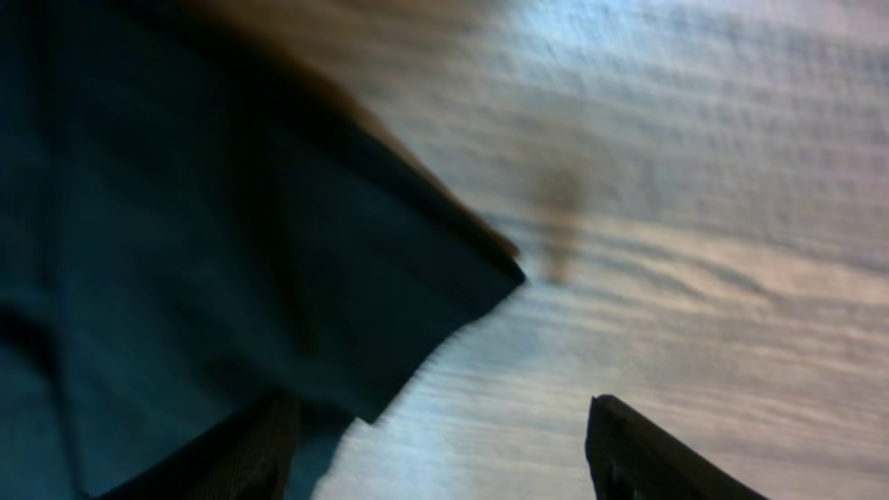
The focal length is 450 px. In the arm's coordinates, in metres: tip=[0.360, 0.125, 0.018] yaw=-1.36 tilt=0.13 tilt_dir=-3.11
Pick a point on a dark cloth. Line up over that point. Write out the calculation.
Dark cloth: pixel (239, 259)
Spot straight below the gripper: (446, 323)
Offset right in the picture ≈ -0.048 m
Offset up in the picture ≈ 0.021 m
Picture right, in the arm's axes = (cos(yaw), sin(yaw)) = (cos(-1.36), sin(-1.36)) = (0.209, -0.978)
Picture up, in the arm's axes = (-sin(yaw), cos(yaw)) = (0.978, 0.209)
Move = offset right × picture right + offset up × picture up = -0.048 × (0.209, -0.978) + 0.021 × (0.978, 0.209) = (0.011, 0.051) m
Target = tip + move = (0.360, 0.125) + (0.011, 0.051) = (0.371, 0.176) m
Length of the move = √(0.011² + 0.051²) = 0.052 m
Lined up to begin with (within 0.02 m)? 0.052 ≥ 0.02, so no
